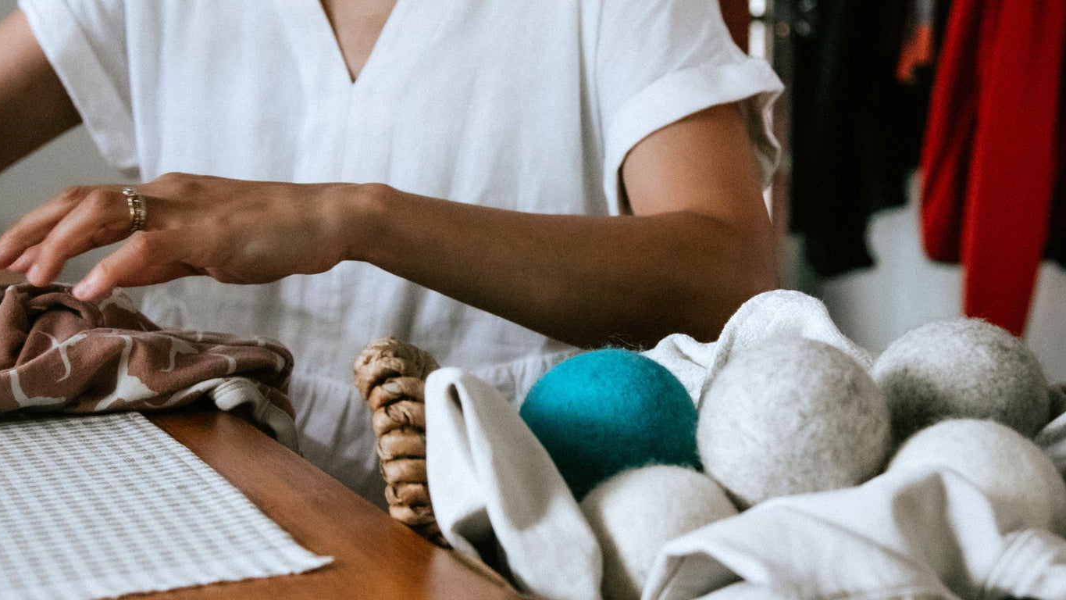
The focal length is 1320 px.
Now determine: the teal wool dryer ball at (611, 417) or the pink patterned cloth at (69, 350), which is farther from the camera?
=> the pink patterned cloth
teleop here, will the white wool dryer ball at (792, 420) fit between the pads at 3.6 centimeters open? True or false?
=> false
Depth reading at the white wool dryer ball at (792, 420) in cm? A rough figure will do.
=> 47 centimeters
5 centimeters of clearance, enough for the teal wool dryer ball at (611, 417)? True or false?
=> false
